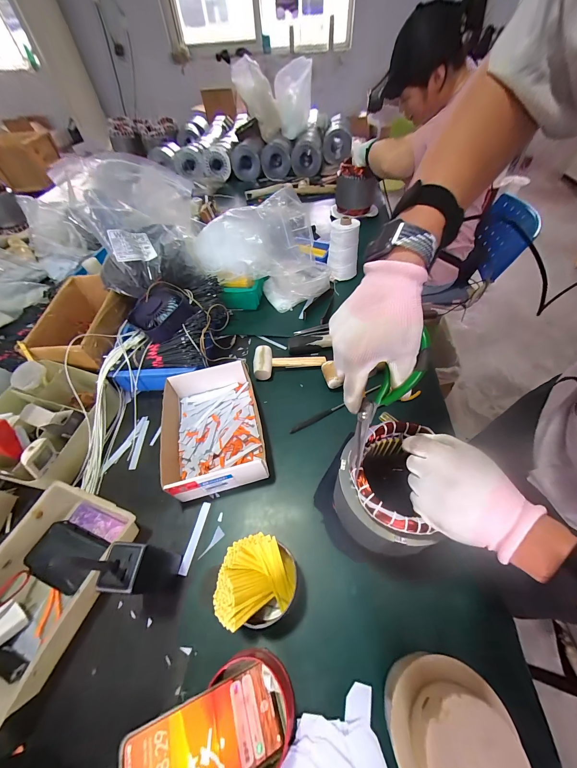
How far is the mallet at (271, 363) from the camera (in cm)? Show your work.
Edge pixels: (255, 349), (326, 362)
Physical size ≈ 17.2 cm
Size in the image = √((326 − 255)² + (362 − 349)²) = 72 px
Focal length ≈ 270 px
Depth = focal length × physical size ÷ size in the image = 270 × 17.2 ÷ 72 = 64.5 cm
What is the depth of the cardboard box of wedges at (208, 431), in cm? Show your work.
Edge pixels: (214, 366), (214, 496)
Physical size ≈ 25.8 cm
Size in the image = 496 − 366 = 130 px
Depth = focal length × physical size ÷ size in the image = 270 × 25.8 ÷ 130 = 53.6 cm
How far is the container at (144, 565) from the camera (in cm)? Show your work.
Edge pixels: (100, 572), (181, 577)
Physical size ≈ 11.5 cm
Size in the image = √((181 − 100)² + (577 − 572)²) = 81 px
Depth = focal length × physical size ÷ size in the image = 270 × 11.5 ÷ 81 = 38.3 cm
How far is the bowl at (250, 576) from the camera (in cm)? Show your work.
Edge pixels: (258, 532), (257, 629)
Physical size ≈ 13.5 cm
Size in the image = √((258 − 257)² + (629 − 532)²) = 97 px
Depth = focal length × physical size ÷ size in the image = 270 × 13.5 ÷ 97 = 37.6 cm
